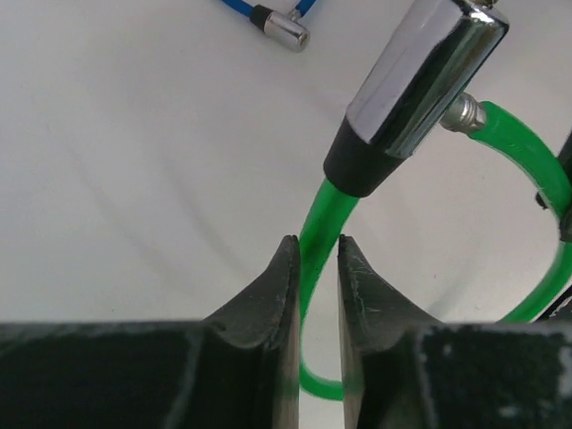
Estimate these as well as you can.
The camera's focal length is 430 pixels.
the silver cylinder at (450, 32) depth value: 0.085 m
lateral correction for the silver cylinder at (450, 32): Right
